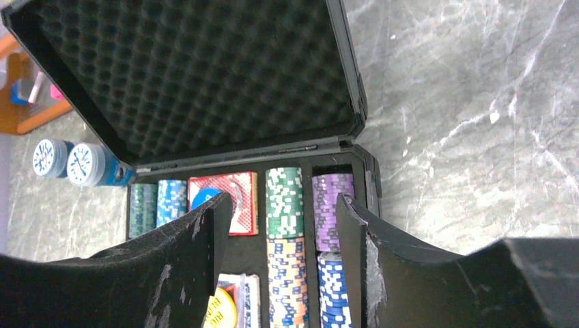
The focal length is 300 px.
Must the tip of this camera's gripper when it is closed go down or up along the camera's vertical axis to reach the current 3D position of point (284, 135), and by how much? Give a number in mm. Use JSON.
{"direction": "up", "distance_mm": 47}

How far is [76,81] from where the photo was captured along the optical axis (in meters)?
0.350

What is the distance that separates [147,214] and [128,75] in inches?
6.67

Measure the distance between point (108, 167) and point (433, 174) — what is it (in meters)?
0.440

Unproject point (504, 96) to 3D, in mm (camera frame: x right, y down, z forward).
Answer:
(196, -62, 275)

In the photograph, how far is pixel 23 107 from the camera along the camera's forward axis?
2.060ft

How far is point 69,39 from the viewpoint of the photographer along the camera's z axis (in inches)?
12.46

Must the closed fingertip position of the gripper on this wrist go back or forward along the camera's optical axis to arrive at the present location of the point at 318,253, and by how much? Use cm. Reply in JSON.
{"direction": "forward", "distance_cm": 13.3}

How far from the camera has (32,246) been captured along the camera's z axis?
587mm

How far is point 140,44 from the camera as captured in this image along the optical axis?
0.300 m

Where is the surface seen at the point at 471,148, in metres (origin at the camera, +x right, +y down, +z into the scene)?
(0.169, -0.013, 0.282)

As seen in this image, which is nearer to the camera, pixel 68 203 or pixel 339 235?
pixel 339 235

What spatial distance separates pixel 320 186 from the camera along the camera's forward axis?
271 millimetres

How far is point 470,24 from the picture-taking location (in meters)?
0.294

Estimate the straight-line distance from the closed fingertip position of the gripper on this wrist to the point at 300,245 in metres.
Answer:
0.146

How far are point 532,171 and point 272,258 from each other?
247mm

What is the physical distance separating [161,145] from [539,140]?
0.409 meters

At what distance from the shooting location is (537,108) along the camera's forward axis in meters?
0.263

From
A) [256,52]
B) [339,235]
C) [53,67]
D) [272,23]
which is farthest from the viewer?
[53,67]

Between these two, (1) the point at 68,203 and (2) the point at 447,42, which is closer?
(2) the point at 447,42

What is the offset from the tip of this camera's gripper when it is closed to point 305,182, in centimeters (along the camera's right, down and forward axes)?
(1.6, 0.1, 14.6)

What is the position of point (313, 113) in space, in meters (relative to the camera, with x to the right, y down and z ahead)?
(0.019, -0.049, 0.294)

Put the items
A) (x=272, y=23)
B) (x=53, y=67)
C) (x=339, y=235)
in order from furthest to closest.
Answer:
1. (x=53, y=67)
2. (x=272, y=23)
3. (x=339, y=235)

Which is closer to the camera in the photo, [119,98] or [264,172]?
[264,172]

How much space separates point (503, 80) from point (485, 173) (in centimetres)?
9.0

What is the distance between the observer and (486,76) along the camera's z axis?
28.3 cm

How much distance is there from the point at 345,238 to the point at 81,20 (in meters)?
0.344
